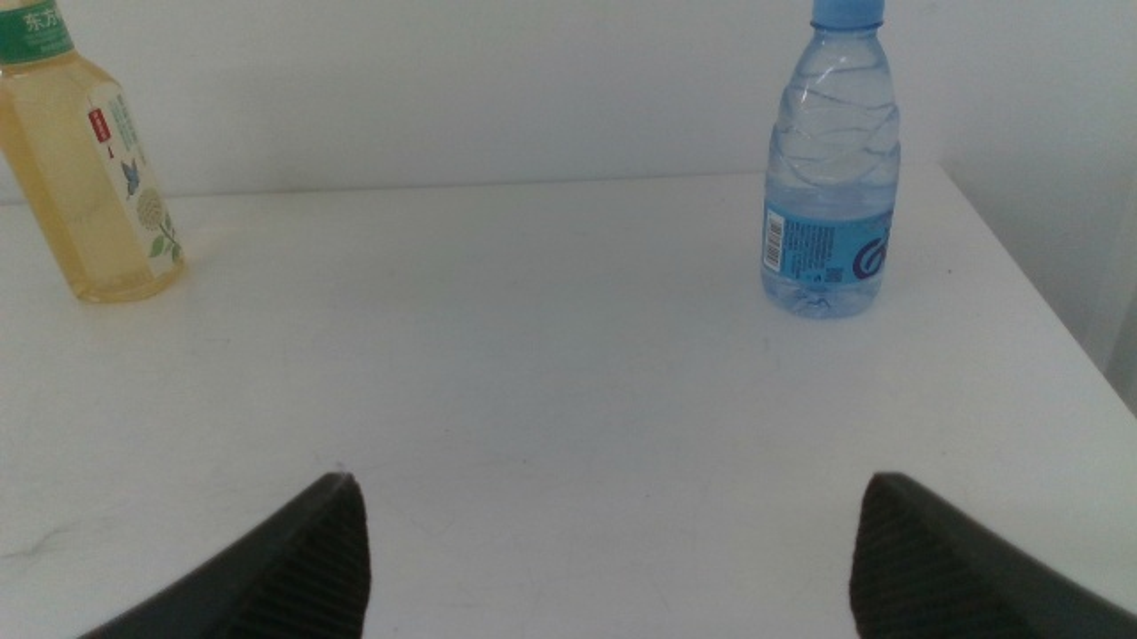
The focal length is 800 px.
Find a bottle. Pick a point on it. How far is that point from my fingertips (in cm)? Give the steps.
Where the fingertips would meet: at (606, 540), depth ≈ 11.9 cm
Bottle: at (835, 139), depth ≈ 39.0 cm
Ahead = object depth - fingertip depth = 39.0 - 11.9 = 27.1 cm
Right of the fingertips ≈ 12.8 cm
Down from the fingertips ≈ -12.1 cm
Distance = √(ahead² + right² + down²) = √(27.1² + 12.8² + (-12.1)²) = 32.3 cm
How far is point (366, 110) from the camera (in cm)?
61.5
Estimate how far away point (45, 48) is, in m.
0.44
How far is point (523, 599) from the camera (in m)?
0.29
